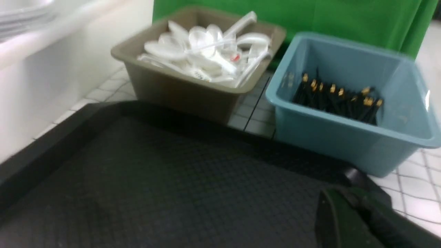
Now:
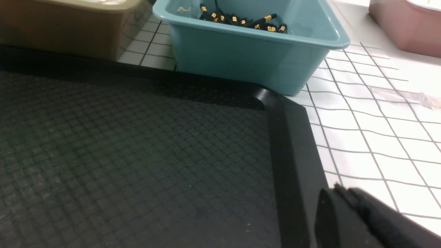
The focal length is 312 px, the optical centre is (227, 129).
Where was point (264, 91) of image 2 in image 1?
[354, 170]
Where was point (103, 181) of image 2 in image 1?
[212, 232]
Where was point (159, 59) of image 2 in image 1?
[261, 124]
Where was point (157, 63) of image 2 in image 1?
[259, 128]
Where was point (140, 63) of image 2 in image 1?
[245, 127]
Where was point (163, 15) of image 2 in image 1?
[272, 100]
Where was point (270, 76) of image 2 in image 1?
[360, 156]
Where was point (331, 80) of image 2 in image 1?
[423, 165]
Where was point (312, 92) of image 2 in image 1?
[401, 176]
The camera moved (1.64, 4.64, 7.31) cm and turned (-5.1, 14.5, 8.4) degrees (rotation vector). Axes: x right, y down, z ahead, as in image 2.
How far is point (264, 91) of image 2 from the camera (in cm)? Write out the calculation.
Match in image 1: (354, 170)
Lens distortion: small
With the camera's turn undone = (354, 170) rotated by (5.1, -14.5, -8.4) degrees = (271, 128)
Parallax in y = 128 - 91 = 37 px
Pixels from centre = 128 - 129 = -1 px
Depth = (focal length * move down - pixels from centre * move ahead) / parallax = (312 * 4.64 - (-1) * 7.31) / 37 = (1447.68 - (-7.31)) / 37 = 1454.99 / 37 = 39.3 cm
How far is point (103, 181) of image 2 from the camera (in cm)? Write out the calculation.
Match in image 1: (212, 232)
Lens distortion: small
With the camera's turn undone = (212, 232) rotated by (5.1, -14.5, -8.4) degrees = (146, 212)
Parallax in x = 146 - 103 = 43 px
Pixels from centre = 146 - 227 = -81 px
Depth = (focal length * move right - pixels from centre * move ahead) / parallax = (312 * 1.64 - (-81) * 7.31) / 43 = (511.68 - (-592.11)) / 43 = 1103.79 / 43 = 25.7 cm
